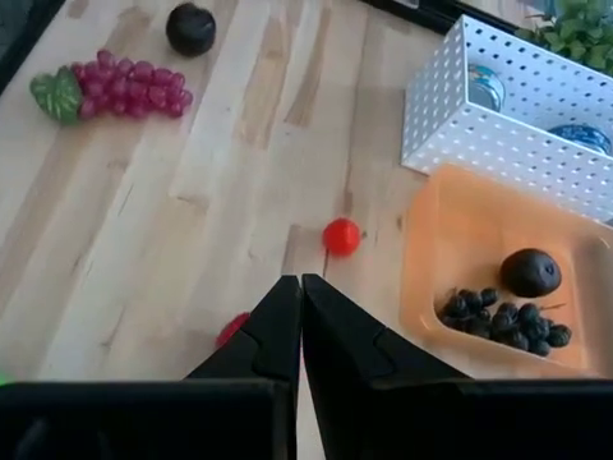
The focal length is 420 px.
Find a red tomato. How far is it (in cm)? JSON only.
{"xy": [342, 234], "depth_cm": 41.7}
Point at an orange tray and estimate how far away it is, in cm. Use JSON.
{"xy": [476, 221], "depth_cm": 51.6}
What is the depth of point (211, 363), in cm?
6.3
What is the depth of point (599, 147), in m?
0.503
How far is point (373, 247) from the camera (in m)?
0.460
